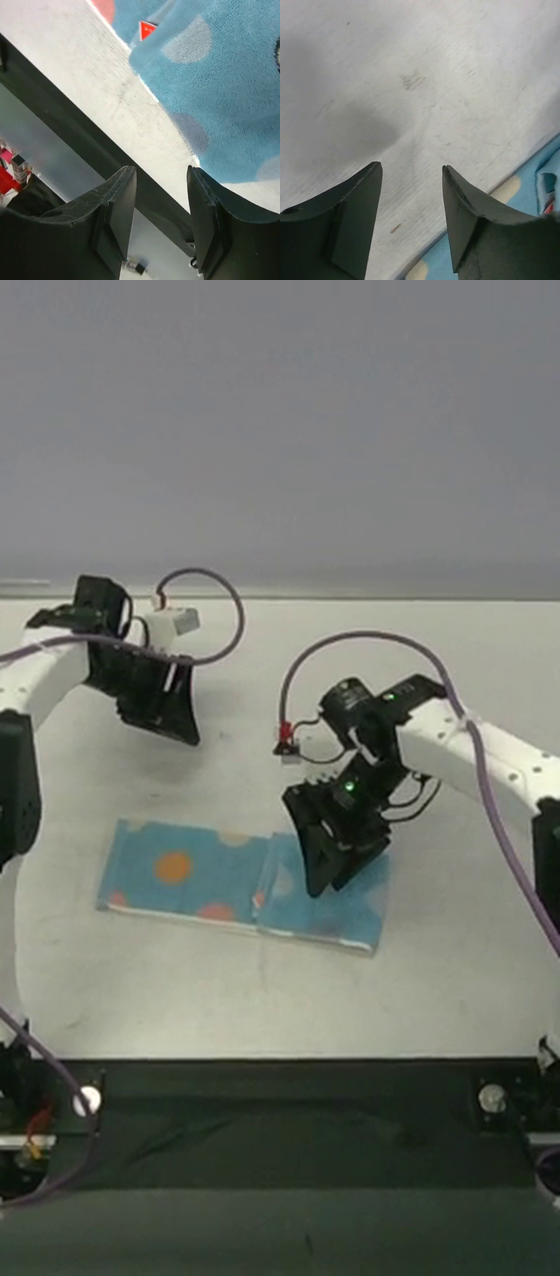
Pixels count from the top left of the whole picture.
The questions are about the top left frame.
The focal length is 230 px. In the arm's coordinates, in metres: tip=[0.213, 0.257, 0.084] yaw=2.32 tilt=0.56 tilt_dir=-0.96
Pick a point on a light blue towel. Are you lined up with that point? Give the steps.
Light blue towel: at (251, 88)
Going straight down, the gripper lands at: (197, 117)
Offset right in the image ≈ 0.033 m
Offset up in the image ≈ 0.042 m
Image right, in the arm's axes = (cos(yaw), sin(yaw)) = (cos(2.32), sin(2.32)) = (-0.681, 0.732)
Image up, in the arm's axes = (-sin(yaw), cos(yaw)) = (-0.732, -0.681)
Move = offset right × image right + offset up × image up = 0.033 × (-0.681, 0.732) + 0.042 × (-0.732, -0.681) = (-0.053, -0.004) m
Goal = tip + move = (0.213, 0.257) + (-0.053, -0.004) = (0.160, 0.253) m
Length of the move = √((-0.053)² + (-0.004)²) = 0.053 m
Lined up (within 0.02 m)? 0.053 ≥ 0.02, so no
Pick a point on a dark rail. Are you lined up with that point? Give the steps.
Dark rail: at (65, 135)
Going straight down, the gripper lands at: (197, 117)
Offset right in the image ≈ -0.247 m
Offset up in the image ≈ -0.167 m
Image right, in the arm's axes = (cos(yaw), sin(yaw)) = (cos(2.32), sin(2.32)) = (-0.681, 0.732)
Image up, in the arm's axes = (-sin(yaw), cos(yaw)) = (-0.732, -0.681)
Move = offset right × image right + offset up × image up = -0.247 × (-0.681, 0.732) + (-0.167) × (-0.732, -0.681) = (0.290, -0.067) m
Goal = tip + move = (0.213, 0.257) + (0.290, -0.067) = (0.503, 0.190) m
Length of the move = √(0.290² + (-0.067)²) = 0.298 m
Lined up (within 0.02 m)? 0.298 ≥ 0.02, so no
